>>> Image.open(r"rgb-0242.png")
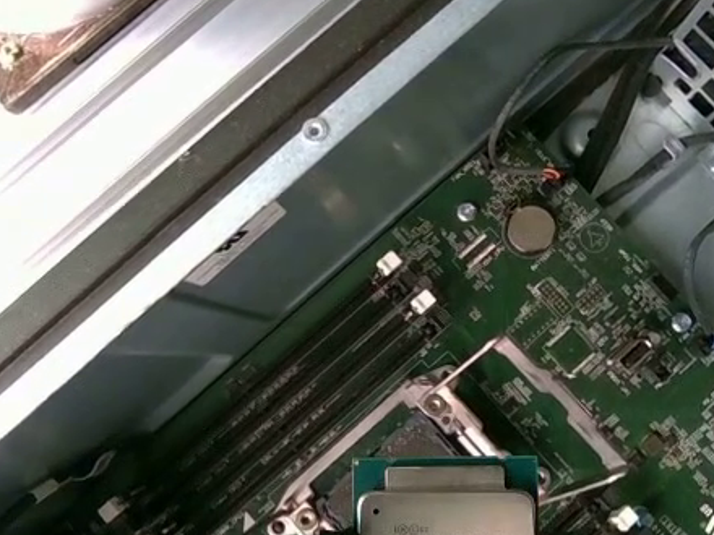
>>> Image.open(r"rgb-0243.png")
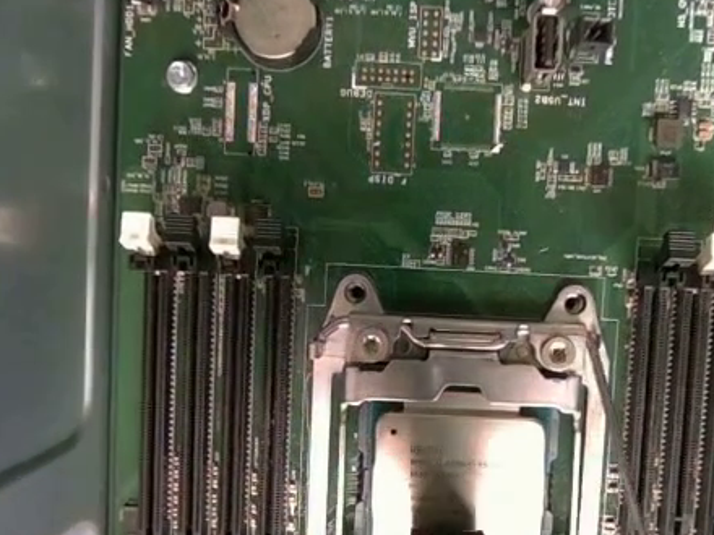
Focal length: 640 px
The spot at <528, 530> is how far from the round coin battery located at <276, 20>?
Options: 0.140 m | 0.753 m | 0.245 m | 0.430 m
0.140 m
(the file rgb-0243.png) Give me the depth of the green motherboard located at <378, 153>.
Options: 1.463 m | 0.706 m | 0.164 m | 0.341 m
0.164 m
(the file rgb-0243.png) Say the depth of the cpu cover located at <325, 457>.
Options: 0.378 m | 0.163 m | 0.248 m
0.163 m
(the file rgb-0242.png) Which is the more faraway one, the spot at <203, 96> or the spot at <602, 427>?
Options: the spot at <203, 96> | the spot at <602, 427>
the spot at <203, 96>
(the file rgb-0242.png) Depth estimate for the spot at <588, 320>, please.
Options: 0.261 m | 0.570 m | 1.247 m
0.261 m
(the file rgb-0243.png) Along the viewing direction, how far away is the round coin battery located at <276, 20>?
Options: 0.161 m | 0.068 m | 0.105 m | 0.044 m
0.161 m
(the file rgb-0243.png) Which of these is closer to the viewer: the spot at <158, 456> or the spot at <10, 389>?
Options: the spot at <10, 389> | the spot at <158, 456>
the spot at <10, 389>
